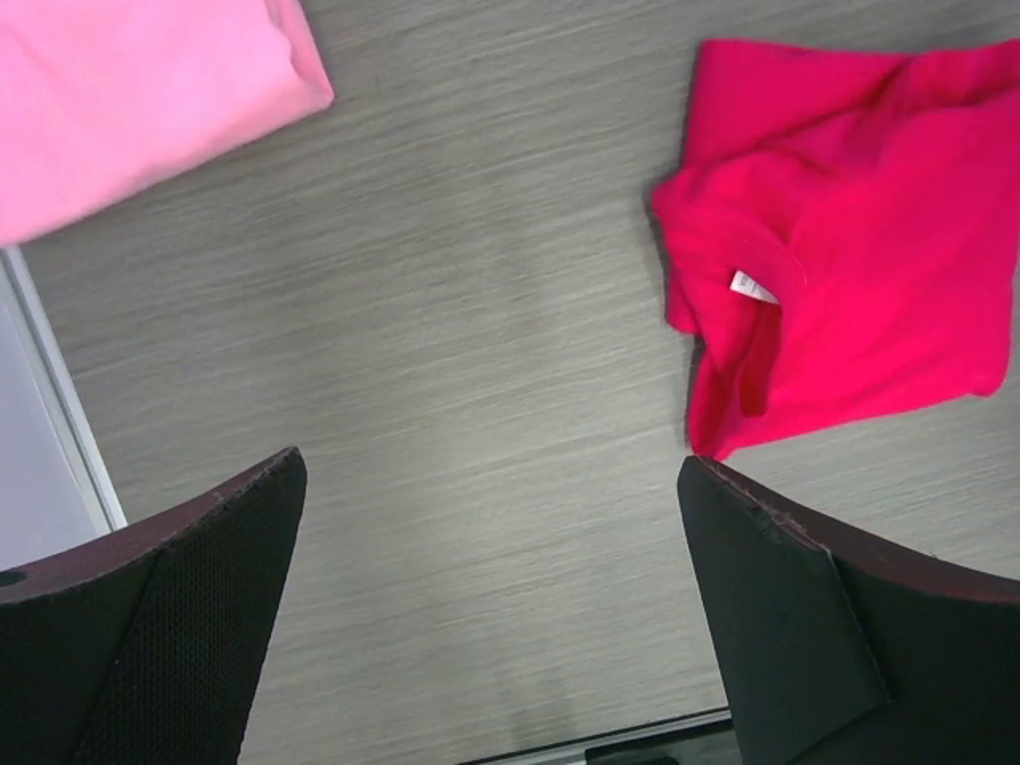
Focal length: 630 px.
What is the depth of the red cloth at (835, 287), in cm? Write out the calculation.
True size ~ 22.8 cm
Opposite edges: (835, 53), (835, 424)
Size in the image = 424 - 53 = 371 px
Distance = focal length * true size / size in the image = 630 * 22.8 / 371 = 38.7 cm
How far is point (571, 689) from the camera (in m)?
0.471
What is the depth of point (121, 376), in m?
0.433
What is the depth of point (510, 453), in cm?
43.8
